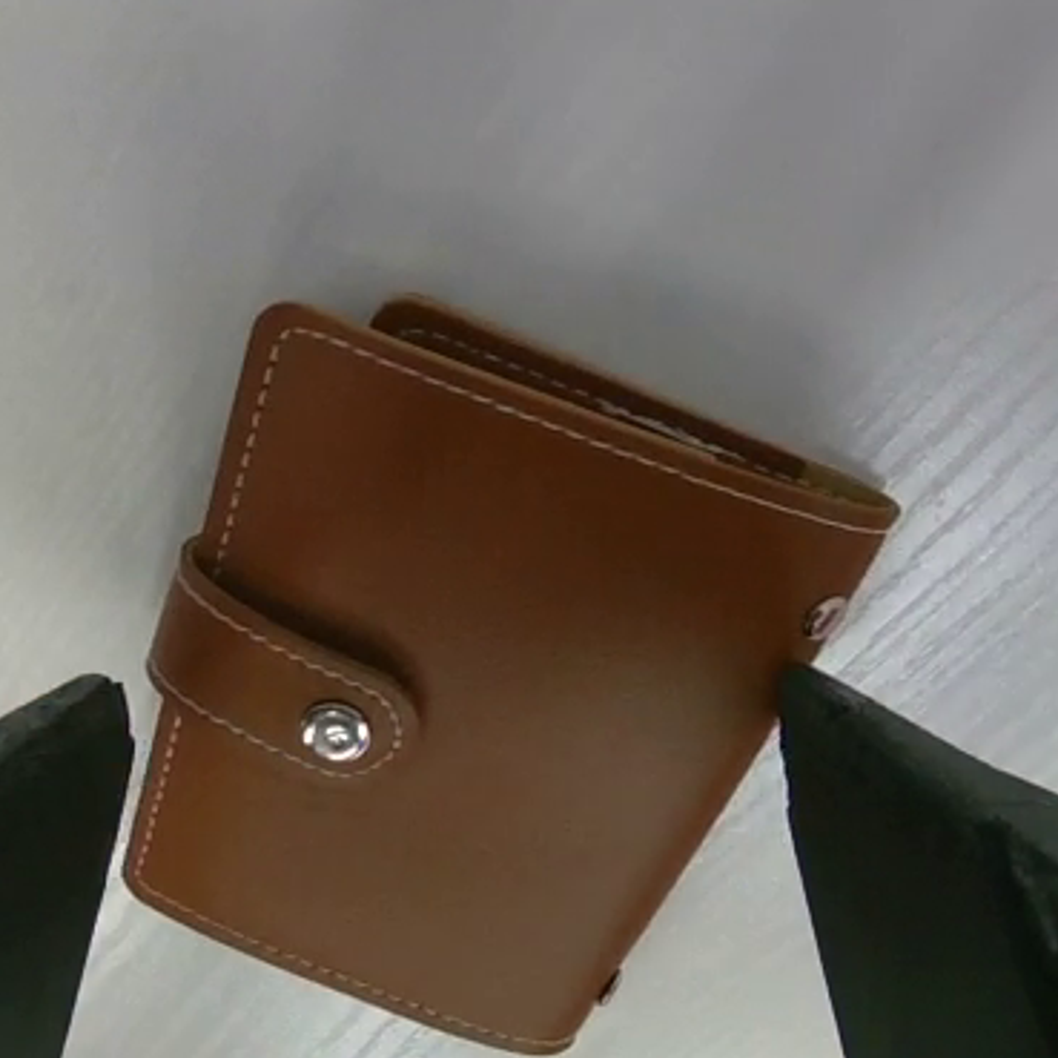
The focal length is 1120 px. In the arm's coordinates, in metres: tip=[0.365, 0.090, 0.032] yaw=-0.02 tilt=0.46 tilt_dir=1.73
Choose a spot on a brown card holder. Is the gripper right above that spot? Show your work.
Brown card holder: pixel (494, 600)
Going straight down, the gripper lands at: (449, 700)
Offset right in the image ≈ 0.006 m
Offset up in the image ≈ 0.015 m
Image right, in the arm's axes = (cos(yaw), sin(yaw)) = (cos(-0.02), sin(-0.02)) = (1.000, -0.020)
Image up, in the arm's axes = (-sin(yaw), cos(yaw)) = (0.020, 1.000)
Move = offset right · image right + offset up · image up = 0.006 · (1.000, -0.020) + 0.015 · (0.020, 1.000) = (0.006, 0.015) m
Goal = tip + move = (0.365, 0.090) + (0.006, 0.015) = (0.371, 0.105) m
Length of the move = √(0.006² + 0.015²) = 0.016 m
Lined up (within 0.02 m)? 0.016 < 0.02, so yes
